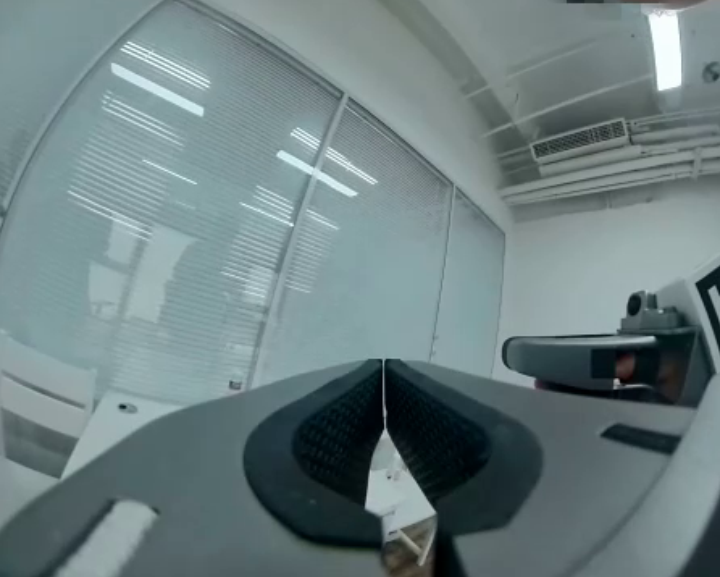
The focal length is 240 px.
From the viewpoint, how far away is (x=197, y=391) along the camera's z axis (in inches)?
32.64

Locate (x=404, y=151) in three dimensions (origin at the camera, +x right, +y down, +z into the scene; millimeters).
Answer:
(286, -891, 1403)

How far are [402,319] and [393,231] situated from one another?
0.52 meters

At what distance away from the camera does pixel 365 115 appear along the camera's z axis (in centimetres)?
120.5

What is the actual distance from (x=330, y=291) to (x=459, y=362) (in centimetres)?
127.3

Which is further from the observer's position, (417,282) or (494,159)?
(494,159)

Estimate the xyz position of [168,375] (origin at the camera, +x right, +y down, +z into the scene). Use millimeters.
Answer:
(-685, 338, 765)

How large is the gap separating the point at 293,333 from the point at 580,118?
3.15 meters

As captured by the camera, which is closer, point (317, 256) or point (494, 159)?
point (317, 256)

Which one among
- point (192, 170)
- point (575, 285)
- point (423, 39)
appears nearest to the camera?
point (192, 170)

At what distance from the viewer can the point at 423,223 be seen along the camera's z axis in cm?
153.7

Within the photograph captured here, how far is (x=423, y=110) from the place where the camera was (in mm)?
1500

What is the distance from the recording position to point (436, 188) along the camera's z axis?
1.61 m

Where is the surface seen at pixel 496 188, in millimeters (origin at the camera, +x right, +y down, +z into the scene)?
(1490, -1053, 2259)

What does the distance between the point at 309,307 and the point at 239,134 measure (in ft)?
2.63

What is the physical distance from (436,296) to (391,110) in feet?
4.25

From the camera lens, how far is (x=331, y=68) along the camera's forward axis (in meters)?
1.02

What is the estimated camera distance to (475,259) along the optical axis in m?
1.96

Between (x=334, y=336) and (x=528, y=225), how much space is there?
260.8cm

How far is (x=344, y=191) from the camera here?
1.16 metres

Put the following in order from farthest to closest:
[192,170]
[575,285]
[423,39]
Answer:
[575,285]
[423,39]
[192,170]

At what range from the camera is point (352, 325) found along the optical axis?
1.24 metres

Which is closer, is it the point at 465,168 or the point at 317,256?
the point at 317,256
